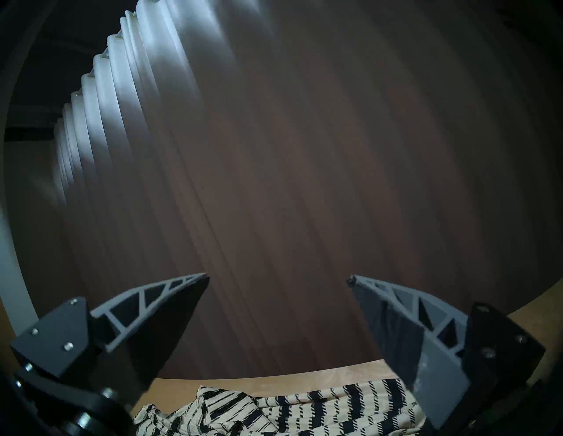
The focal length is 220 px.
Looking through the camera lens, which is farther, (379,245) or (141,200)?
(141,200)

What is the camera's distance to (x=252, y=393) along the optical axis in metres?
0.361

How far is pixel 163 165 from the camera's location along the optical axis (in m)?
1.101

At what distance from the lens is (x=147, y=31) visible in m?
1.077

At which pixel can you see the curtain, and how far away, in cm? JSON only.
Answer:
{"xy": [303, 151], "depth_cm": 80.9}

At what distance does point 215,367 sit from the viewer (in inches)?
45.78

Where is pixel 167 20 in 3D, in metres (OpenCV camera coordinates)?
(-0.654, -1.152, 1.004)

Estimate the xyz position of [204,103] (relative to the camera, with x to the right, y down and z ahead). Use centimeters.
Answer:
(-34.4, -52.6, 95.3)

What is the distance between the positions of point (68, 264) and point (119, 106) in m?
1.720

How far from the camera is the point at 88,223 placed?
1516 millimetres

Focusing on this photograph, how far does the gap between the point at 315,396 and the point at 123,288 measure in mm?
1665

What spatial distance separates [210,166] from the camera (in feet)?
3.228

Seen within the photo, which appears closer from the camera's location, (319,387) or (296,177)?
(319,387)

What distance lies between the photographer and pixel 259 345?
1027mm

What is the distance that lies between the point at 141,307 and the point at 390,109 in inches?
33.16

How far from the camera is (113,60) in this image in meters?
1.203

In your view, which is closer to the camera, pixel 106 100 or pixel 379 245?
pixel 379 245

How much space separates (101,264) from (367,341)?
1.903m
